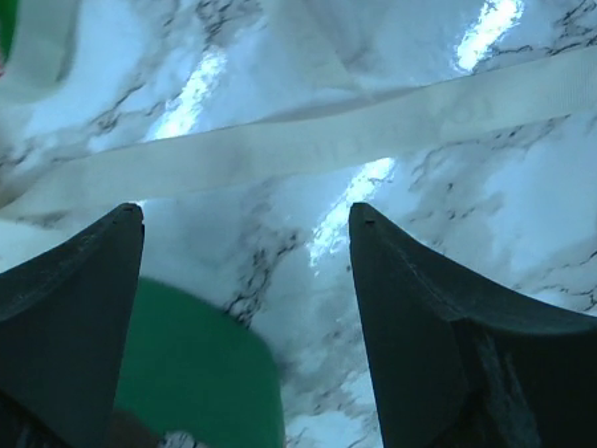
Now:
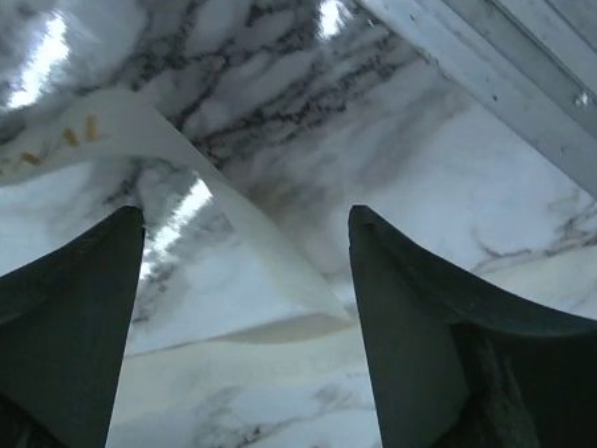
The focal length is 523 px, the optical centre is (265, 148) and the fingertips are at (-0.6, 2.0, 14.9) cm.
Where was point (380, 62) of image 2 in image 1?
out of view
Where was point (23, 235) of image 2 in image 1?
[115, 12]
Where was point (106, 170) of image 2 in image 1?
out of view
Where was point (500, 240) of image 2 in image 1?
[499, 34]
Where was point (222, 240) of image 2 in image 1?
[254, 21]
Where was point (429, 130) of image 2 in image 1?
out of view
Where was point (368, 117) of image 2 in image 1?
out of view
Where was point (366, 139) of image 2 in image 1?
out of view
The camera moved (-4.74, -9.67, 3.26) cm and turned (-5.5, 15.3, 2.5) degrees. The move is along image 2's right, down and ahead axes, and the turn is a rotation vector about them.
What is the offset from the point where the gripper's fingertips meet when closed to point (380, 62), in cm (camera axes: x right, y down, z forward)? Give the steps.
In image 1: out of view, so can't triangulate
Depth by eye ≈ 13.8 cm
Right of the camera = (x - centre x) × depth / focal length = (380 - 265) × 13.8 / 523 = 3.0 cm
Down from the camera = (y - centre y) × depth / focal length = (62 - 148) × 13.8 / 523 = -2.3 cm
Offset = (right, down, depth) - fingertips = (3.0, -2.3, 13.8) - (-0.6, 2.0, 14.9) = (3.6, -4.3, -1.1) cm
Between the fingers? no
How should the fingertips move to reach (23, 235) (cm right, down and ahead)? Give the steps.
In image 1: (115, 12)
Lens distortion: small
Without the rotation = (115, 12) rotated by (5.5, -15.3, -2.5) degrees = (-70, -54)
Parallax in y = -54 - 235 = -289 px
Pixels from centre = -54 - 148 = -202 px
Depth = (focal length × move down - pixels from centre × move ahead) / parallax = (523 × (-9.67) - (-202) × 3.26) / (-289) = (-5057.41 - (-658.52)) / (-289) = -4398.89 / (-289) = 15.2 cm
Right of the camera = (x - centre x) × depth / focal length = (23 - 265) × 15.2 / 523 = -7.0 cm
Down from the camera = (y - centre y) × depth / focal length = (235 - 148) × 15.2 / 523 = 2.5 cm
Offset = (right, down, depth) - fingertips = (-7.0, 2.5, 15.2) - (-0.6, 2.0, 14.9) = (-6.4, 0.5, 0.3) cm
Between the fingers? no
